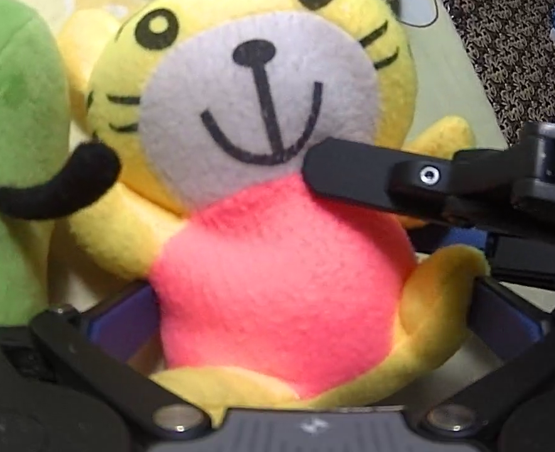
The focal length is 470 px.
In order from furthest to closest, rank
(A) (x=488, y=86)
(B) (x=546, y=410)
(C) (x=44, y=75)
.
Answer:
(A) (x=488, y=86), (C) (x=44, y=75), (B) (x=546, y=410)

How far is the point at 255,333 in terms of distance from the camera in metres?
0.123

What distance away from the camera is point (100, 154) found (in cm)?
9.1

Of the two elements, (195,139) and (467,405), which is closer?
(467,405)

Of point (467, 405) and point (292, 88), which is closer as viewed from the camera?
point (467, 405)

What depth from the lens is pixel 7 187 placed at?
0.100m

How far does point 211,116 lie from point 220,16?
26 mm

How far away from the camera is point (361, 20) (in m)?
0.117

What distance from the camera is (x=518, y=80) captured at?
50.7 cm

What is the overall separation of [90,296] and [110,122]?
0.234ft

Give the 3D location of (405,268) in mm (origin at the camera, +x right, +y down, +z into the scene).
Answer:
(37, 13, 133)

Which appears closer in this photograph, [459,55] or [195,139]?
[195,139]

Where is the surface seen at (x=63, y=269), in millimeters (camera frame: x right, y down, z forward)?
(-80, 18, 161)

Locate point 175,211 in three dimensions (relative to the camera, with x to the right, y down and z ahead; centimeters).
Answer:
(-2.9, -0.4, 13.1)

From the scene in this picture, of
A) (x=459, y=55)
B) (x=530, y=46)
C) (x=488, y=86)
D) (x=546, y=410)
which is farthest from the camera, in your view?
(x=530, y=46)

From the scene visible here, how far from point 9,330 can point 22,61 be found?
2.60 inches

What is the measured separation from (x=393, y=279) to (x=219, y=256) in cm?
4.9

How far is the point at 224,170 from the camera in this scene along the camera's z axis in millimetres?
124

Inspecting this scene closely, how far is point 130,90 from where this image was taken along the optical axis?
0.118m

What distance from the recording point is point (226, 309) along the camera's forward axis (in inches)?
4.86

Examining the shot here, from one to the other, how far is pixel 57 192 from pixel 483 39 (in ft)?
1.805

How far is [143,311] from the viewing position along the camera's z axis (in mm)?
126

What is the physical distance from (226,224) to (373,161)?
4.2cm
